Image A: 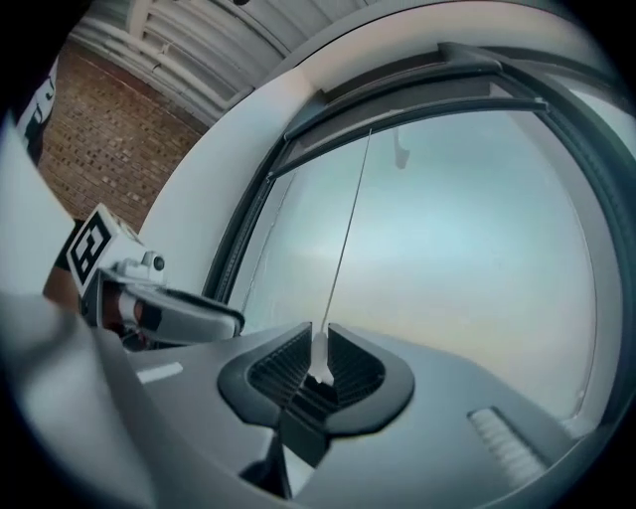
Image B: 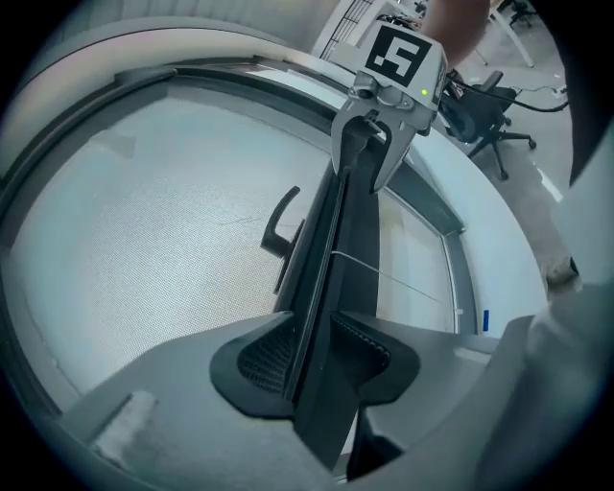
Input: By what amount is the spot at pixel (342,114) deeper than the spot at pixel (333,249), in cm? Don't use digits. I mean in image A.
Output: eleven centimetres
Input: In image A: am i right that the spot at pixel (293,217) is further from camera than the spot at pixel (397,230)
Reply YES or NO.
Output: YES
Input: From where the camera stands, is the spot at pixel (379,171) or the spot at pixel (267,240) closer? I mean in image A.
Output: the spot at pixel (379,171)
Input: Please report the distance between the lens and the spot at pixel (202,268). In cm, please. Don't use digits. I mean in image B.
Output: sixteen centimetres
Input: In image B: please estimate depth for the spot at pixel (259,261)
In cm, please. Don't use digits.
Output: twenty centimetres
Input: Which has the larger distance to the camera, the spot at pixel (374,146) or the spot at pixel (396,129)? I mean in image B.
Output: the spot at pixel (374,146)
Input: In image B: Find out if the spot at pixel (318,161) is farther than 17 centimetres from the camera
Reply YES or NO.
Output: YES
